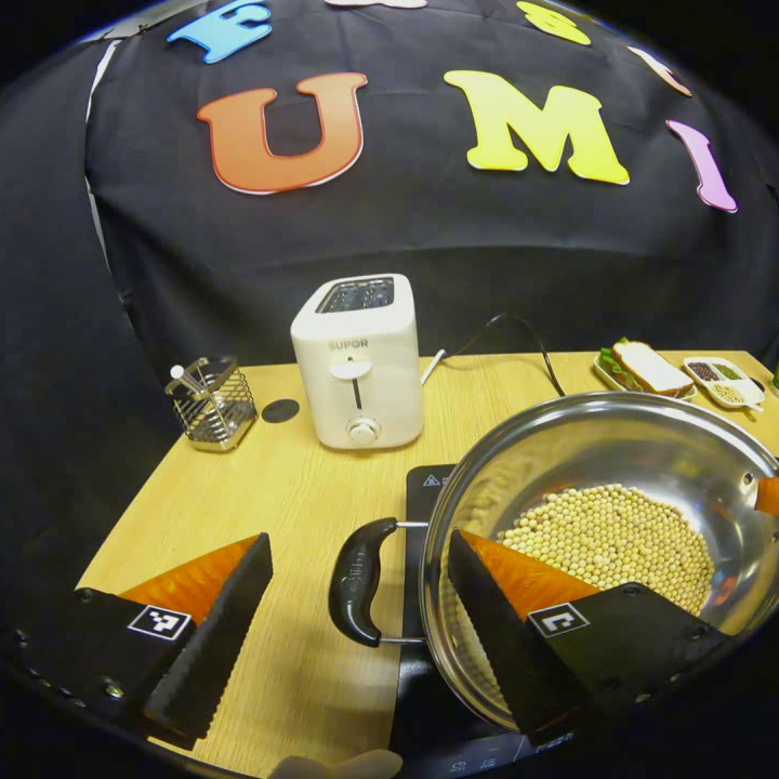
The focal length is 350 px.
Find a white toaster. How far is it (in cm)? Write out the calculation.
Pixel: (356, 320)
Edge pixels: (299, 368), (418, 357)
Size in the image = √((418 - 299)² + (368 - 357)²) = 120 px
Actual size ≈ 10.8 cm
Depth = focal length · actual size / size in the image = 350 · 10.8 / 120 = 31.5 cm
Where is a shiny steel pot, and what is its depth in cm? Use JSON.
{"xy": [645, 441], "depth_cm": 19.1}
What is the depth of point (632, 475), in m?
0.198
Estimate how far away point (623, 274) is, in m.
0.480
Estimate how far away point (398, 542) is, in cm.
23.9
